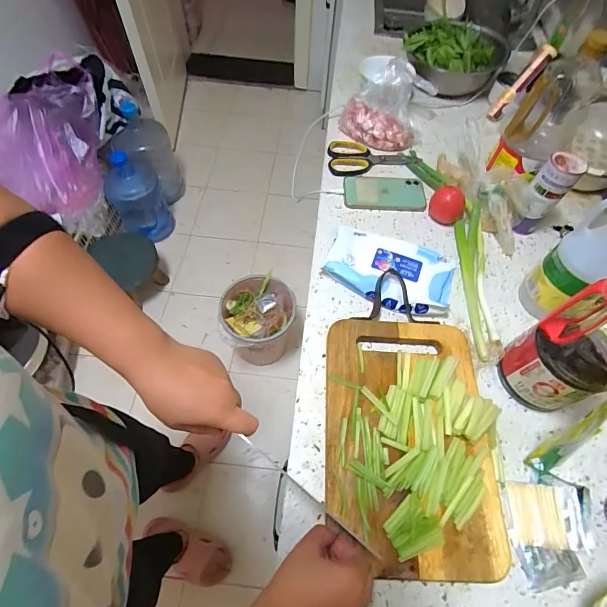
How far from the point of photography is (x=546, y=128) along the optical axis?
24.04 inches

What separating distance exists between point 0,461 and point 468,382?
1.567 ft

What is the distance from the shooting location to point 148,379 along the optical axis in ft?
1.06

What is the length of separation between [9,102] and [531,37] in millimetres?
1605

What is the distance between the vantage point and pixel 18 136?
1247 mm

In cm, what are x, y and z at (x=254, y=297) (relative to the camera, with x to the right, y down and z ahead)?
(-16.2, -1.9, 118.6)

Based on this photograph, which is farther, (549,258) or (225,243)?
(225,243)

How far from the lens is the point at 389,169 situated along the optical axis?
72.2 centimetres

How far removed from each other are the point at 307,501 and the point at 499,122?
2.829 feet

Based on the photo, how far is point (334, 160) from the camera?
0.71m

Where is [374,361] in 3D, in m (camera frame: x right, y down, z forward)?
(0.098, 0.080, 0.495)

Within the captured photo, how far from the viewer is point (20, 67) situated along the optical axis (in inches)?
48.41

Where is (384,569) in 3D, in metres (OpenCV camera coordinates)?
(0.086, 0.279, 0.379)

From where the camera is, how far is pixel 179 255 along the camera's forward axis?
1542 millimetres

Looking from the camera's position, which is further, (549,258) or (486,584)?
(549,258)

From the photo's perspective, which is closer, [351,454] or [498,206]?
[351,454]

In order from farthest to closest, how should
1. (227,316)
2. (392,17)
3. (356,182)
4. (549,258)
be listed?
(392,17) → (227,316) → (356,182) → (549,258)

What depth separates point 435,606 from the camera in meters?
0.38

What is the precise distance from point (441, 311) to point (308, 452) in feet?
0.92

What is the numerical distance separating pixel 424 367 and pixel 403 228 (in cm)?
27.4

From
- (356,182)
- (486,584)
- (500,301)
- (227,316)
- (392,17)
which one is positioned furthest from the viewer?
(392,17)

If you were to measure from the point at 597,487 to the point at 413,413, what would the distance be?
9.62 inches

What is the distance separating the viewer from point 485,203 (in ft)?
2.08
